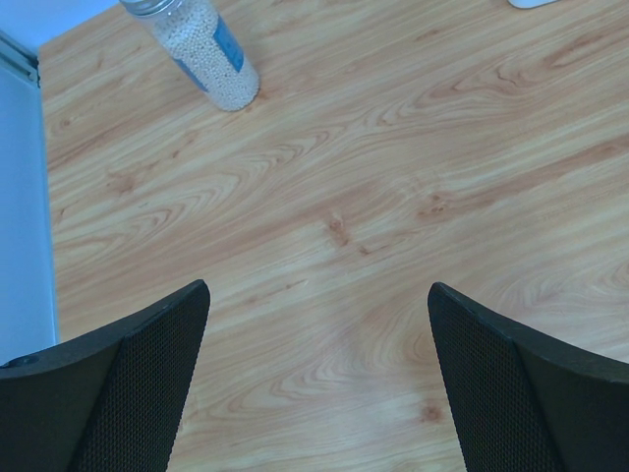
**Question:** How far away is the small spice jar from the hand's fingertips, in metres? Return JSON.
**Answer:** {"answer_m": 0.278}

